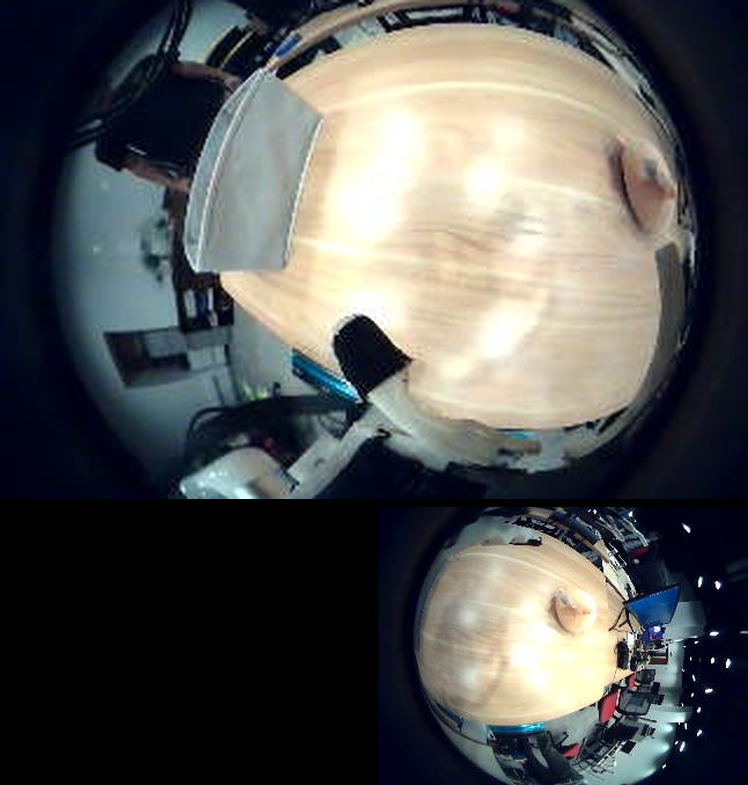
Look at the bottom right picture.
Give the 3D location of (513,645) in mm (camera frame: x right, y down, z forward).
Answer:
(-136, 29, 181)

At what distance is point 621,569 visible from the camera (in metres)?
0.908

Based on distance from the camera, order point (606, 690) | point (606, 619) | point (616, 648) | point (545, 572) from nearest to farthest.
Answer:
point (545, 572) → point (606, 619) → point (616, 648) → point (606, 690)

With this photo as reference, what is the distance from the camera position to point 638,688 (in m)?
1.645

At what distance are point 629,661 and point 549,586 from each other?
0.947m

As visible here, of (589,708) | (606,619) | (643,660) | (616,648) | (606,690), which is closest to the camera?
(606,619)

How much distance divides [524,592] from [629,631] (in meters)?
0.939

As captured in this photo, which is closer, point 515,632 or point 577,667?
point 515,632

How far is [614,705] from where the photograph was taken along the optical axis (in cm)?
100.3

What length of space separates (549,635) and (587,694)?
0.931 ft

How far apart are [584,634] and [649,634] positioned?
1.343 m

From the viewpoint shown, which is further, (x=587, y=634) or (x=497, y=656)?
(x=587, y=634)

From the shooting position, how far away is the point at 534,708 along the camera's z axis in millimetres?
184

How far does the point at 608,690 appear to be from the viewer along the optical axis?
1163 millimetres

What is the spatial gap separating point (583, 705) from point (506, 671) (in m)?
0.316

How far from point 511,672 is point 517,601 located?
17.8cm

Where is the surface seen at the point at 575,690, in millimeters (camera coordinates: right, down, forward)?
(14, 203, 274)

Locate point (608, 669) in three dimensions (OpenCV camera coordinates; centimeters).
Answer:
(23.5, 22.9, 49.6)

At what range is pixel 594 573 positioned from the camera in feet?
1.391

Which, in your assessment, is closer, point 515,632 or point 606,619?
point 515,632

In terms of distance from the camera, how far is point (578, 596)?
20.9 cm

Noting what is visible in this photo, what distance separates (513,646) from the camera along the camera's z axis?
0.181m

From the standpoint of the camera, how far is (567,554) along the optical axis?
31.2 centimetres
